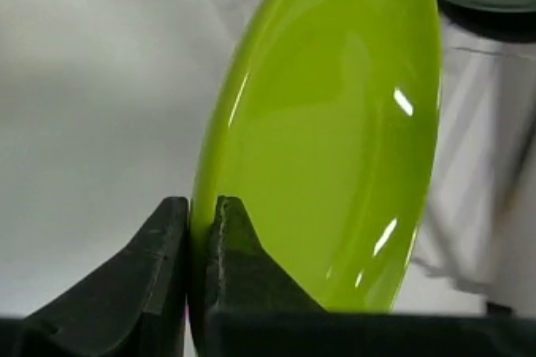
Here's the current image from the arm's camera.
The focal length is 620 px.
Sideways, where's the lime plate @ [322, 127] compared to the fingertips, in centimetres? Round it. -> My estimate is 4 centimetres to the right.
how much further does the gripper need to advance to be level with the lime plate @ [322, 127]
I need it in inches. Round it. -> Around 2 inches to go.
